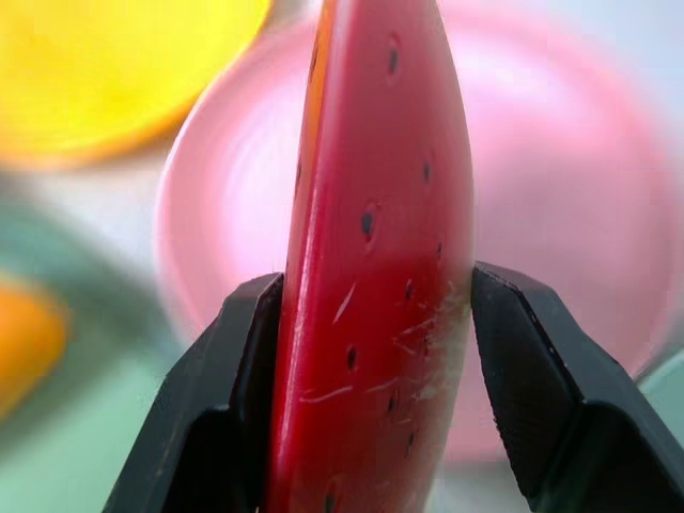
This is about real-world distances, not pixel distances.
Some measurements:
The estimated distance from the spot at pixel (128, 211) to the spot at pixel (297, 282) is 0.17 metres.
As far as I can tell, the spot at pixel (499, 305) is 0.08 metres from the camera.
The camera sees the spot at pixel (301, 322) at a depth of 0.06 metres.
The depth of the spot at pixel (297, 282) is 0.06 metres.
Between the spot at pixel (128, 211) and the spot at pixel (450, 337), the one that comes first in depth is the spot at pixel (450, 337).
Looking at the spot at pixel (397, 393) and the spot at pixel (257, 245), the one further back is the spot at pixel (257, 245).
